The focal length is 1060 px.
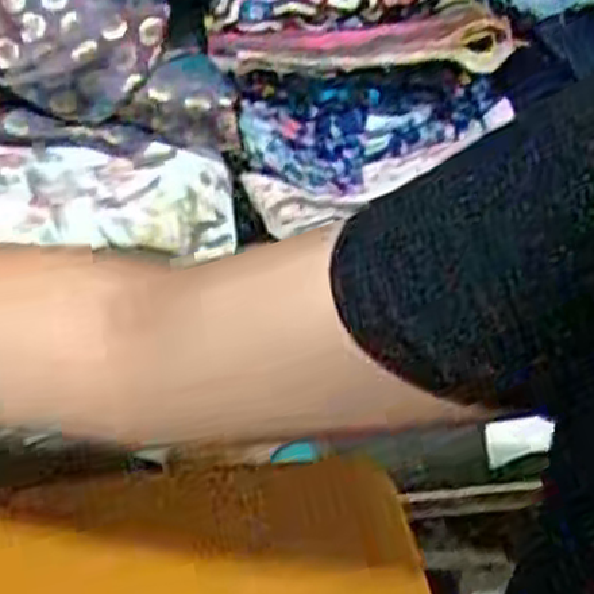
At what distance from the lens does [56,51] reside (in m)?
0.64

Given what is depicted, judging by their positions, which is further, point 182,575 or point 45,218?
point 182,575

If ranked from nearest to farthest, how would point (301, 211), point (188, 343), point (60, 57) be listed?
point (188, 343) < point (60, 57) < point (301, 211)

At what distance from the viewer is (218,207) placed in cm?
71.0

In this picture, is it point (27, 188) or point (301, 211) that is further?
point (301, 211)

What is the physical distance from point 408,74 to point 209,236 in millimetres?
180

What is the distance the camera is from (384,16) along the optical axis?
703 millimetres

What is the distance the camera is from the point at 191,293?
0.38 metres

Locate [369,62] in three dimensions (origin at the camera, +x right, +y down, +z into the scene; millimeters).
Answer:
(48, -155, 705)

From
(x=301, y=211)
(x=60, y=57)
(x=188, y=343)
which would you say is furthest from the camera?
(x=301, y=211)

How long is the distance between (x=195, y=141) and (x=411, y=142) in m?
0.16

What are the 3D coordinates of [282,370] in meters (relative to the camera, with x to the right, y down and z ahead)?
(-0.005, 0.026, 0.376)

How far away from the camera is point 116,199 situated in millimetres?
682

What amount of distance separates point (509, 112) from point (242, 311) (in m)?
0.47

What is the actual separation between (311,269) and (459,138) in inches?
18.01

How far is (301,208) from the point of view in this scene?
75.4 cm

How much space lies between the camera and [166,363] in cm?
39.0

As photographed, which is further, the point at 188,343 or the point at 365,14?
the point at 365,14

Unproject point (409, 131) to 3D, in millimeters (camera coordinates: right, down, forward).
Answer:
(80, -118, 762)

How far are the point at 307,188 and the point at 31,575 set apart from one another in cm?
33.8

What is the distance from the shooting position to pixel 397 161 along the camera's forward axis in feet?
2.52

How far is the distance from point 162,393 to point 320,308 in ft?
0.26

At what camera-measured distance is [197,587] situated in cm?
75.9
